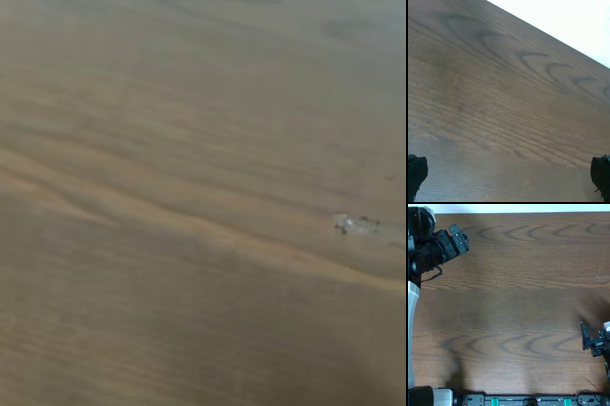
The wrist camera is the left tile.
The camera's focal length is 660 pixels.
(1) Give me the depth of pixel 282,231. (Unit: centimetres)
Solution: 31.8 centimetres.
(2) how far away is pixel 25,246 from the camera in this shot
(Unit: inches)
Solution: 11.2 inches.
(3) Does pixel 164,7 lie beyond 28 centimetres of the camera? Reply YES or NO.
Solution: YES.
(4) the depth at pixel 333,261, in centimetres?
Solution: 30.8 centimetres.
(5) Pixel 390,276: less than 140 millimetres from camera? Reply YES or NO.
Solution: NO.
